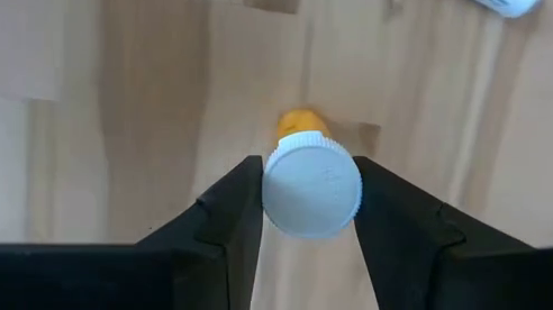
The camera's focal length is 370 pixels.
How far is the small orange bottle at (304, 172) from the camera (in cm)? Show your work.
True span ≈ 2.3 cm
Opposite edges: (264, 167), (361, 181)
Span in the image = √((361 − 264)² + (181 − 167)²) = 98 px
Depth = focal length × true span / span in the image = 370 × 2.3 / 98 = 8.7 cm
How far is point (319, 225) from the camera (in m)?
0.09
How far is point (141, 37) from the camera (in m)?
0.14
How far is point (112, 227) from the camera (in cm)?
16.0
